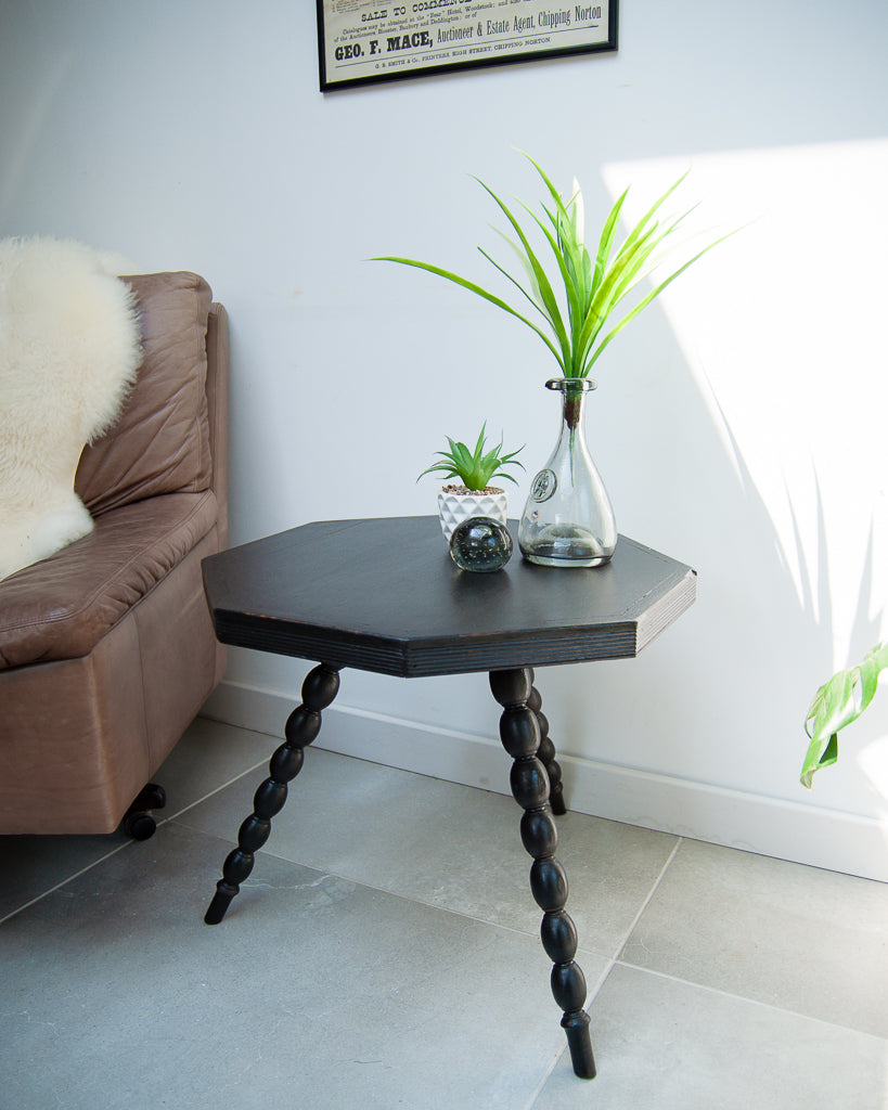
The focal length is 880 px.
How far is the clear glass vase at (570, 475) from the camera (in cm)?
115.3
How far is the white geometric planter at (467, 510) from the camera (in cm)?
118.8
